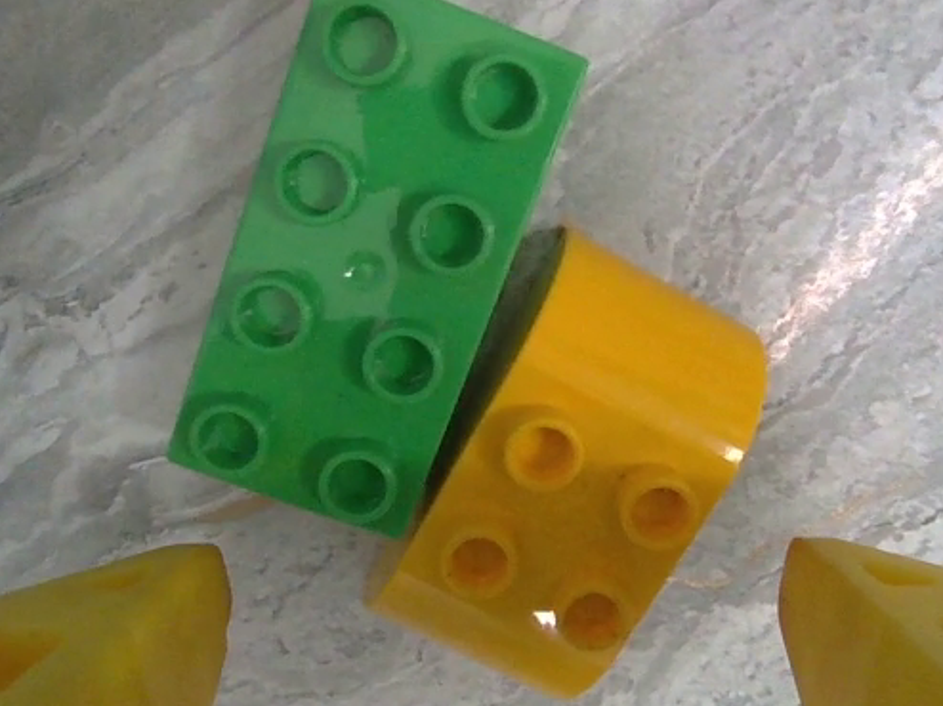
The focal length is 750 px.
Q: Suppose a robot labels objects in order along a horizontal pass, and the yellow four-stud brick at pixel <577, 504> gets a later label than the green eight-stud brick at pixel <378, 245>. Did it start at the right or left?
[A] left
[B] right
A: [A]
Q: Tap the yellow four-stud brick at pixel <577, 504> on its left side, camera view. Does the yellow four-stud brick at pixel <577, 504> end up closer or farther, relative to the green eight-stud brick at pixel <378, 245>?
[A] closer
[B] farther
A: [B]
